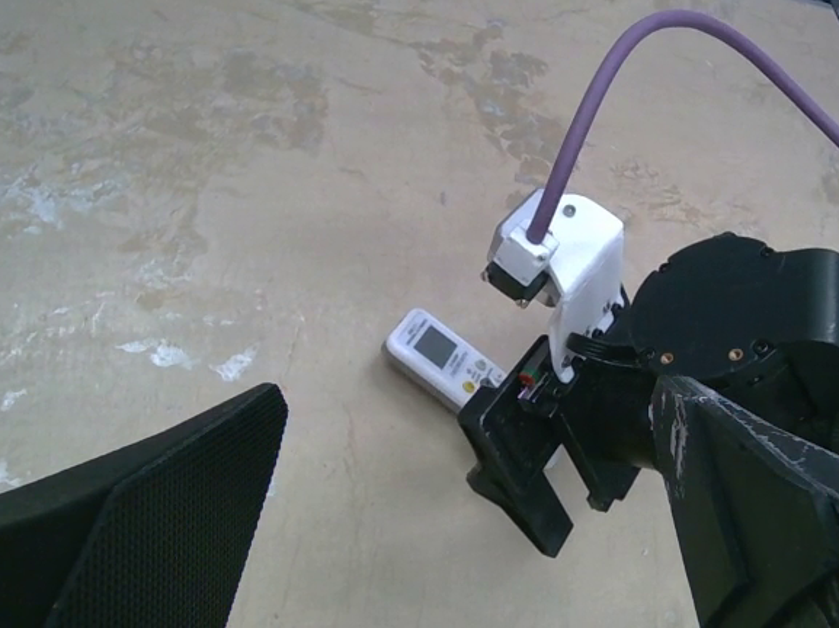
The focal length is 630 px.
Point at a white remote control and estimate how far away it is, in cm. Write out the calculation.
Position in the image: (434, 355)
Endpoints: (423, 385), (461, 339)
Span in the image = sqrt((461 - 423)^2 + (385 - 339)^2) = 60 px
Real span ≈ 3.9 cm
Distance = focal length * real span / span in the image = 630 * 3.9 / 60 = 41.0 cm
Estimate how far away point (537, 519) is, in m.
0.30
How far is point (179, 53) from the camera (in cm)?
44.0
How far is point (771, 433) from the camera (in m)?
0.11
